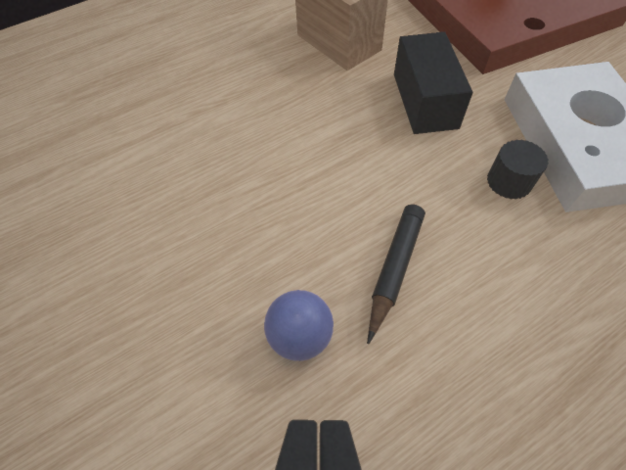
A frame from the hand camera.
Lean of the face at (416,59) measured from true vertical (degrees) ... 90°
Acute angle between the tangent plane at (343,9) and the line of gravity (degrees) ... 1°
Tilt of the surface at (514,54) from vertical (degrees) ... 0°
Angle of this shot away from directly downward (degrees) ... 31°
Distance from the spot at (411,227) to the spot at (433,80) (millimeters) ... 129 millimeters
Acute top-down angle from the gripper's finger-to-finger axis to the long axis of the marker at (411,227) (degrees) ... 68°
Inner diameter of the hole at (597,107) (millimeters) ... 41 millimeters
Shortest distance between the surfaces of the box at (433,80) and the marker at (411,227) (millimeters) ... 83 millimeters
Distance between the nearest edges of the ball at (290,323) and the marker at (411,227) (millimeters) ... 24 millimeters
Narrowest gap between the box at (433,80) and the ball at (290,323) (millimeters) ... 180 millimeters
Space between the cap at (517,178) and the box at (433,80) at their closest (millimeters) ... 47 millimeters
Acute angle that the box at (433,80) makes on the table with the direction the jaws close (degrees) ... 82°
